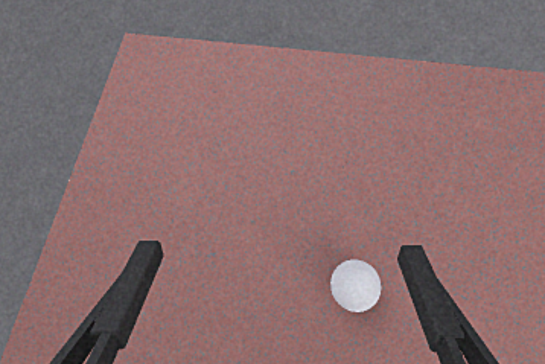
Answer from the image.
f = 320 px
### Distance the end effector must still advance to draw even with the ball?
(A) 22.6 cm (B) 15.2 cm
B

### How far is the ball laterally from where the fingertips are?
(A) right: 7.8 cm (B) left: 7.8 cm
A

